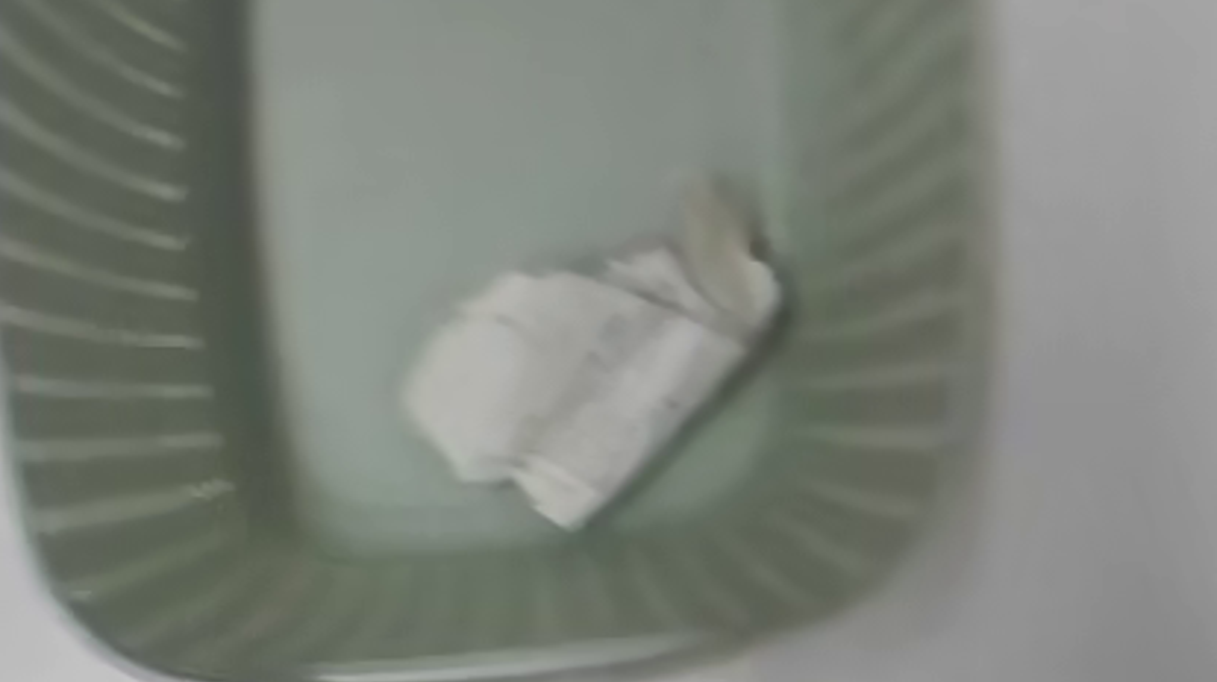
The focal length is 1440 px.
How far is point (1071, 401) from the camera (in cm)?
30.3
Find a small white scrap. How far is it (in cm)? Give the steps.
Location: (565, 377)
Edge pixels: (462, 480), (733, 210)
Span in the image = √((733 - 462)² + (480 - 210)²) = 383 px
True span ≈ 7.8 cm
Depth = focal length × true span / span in the image = 1440 × 7.8 / 383 = 29.3 cm
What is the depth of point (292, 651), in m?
0.24
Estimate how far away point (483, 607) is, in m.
0.28
